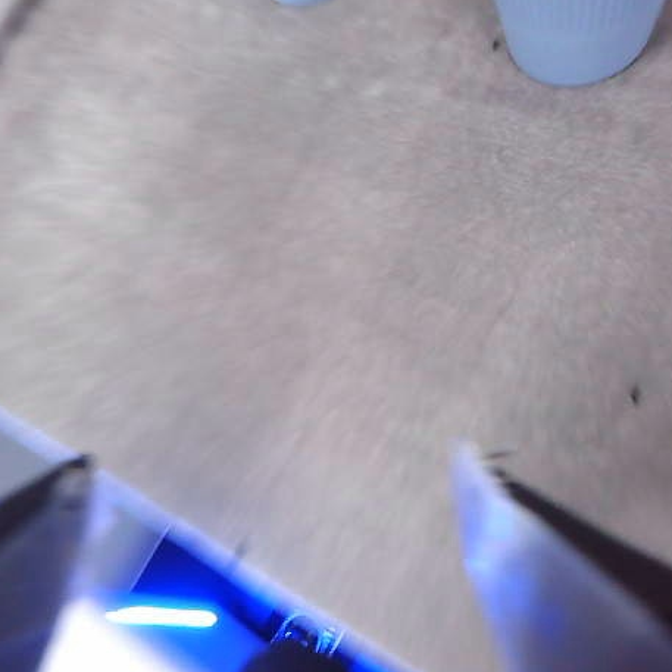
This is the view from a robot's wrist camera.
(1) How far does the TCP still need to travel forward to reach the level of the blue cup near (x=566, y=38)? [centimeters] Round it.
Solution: 16 cm.
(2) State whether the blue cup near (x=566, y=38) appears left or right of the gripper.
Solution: Right.
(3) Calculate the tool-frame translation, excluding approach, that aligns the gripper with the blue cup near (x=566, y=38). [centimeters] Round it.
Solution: Right by 11 cm, then up by 9 cm.
